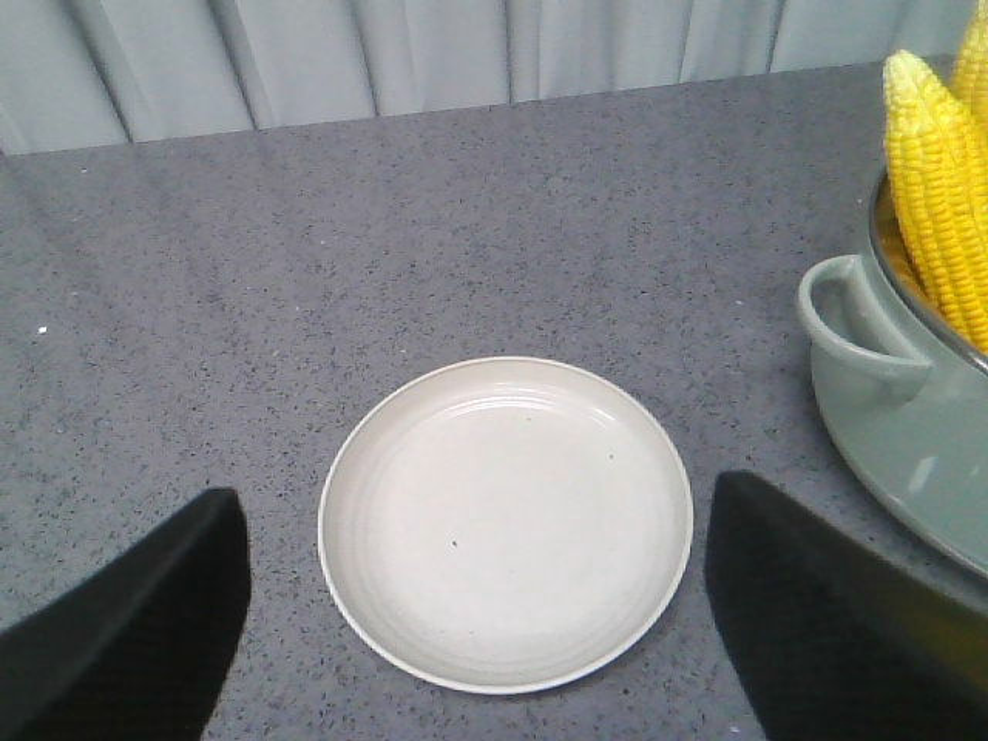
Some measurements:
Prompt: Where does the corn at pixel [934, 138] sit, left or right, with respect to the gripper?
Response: right

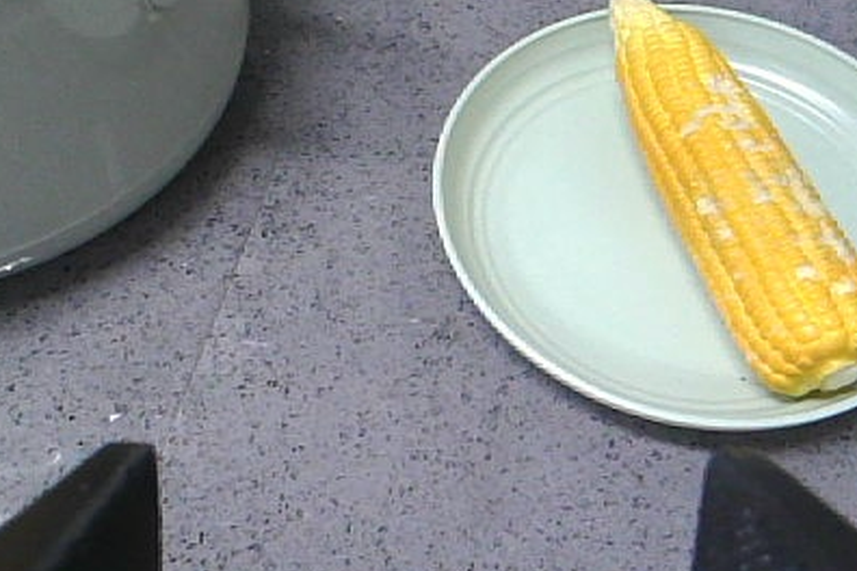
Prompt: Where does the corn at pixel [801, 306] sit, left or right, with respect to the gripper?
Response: right

